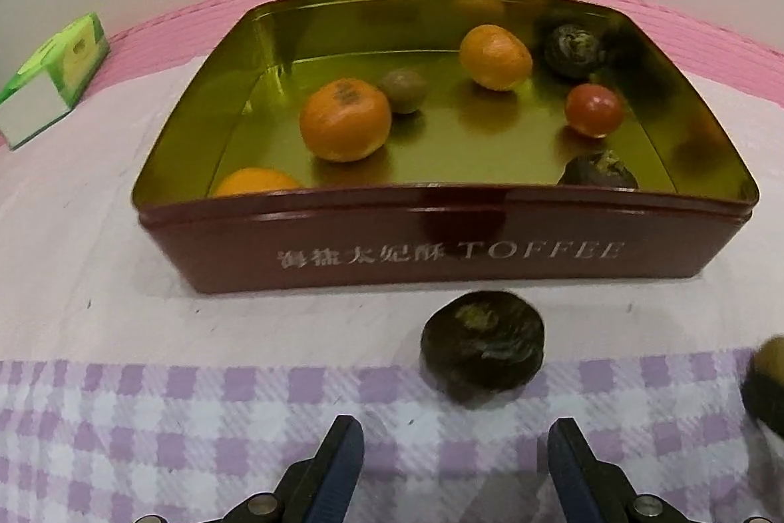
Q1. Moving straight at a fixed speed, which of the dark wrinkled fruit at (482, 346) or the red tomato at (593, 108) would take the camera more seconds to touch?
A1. The red tomato.

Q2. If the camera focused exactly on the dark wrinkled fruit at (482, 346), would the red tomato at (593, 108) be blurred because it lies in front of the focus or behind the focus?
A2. Behind the focus.

